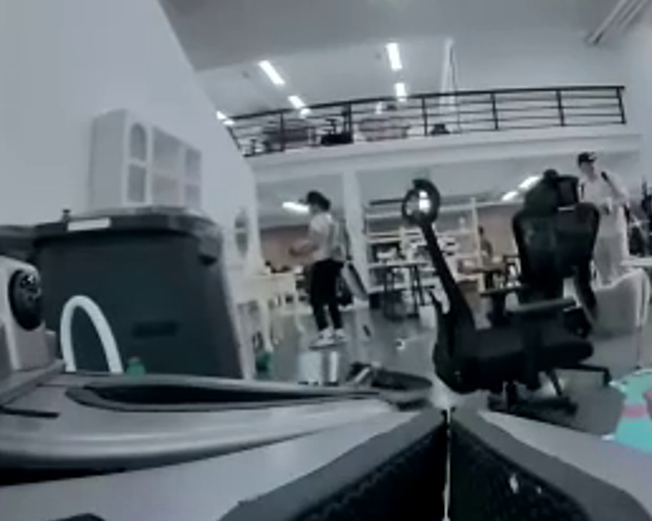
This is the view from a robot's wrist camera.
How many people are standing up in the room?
Two people
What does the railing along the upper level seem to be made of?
Black-painted metal
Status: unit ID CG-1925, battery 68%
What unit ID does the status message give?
CG-1925
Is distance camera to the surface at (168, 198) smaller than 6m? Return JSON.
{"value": true}
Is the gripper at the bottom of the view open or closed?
The gripper looks closed, with its two jaws meeting.
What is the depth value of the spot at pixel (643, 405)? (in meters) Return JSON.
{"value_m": 0.35}
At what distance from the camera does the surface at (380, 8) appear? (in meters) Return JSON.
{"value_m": 5.55}
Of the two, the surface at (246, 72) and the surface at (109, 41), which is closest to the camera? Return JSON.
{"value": "surface at (109, 41)"}
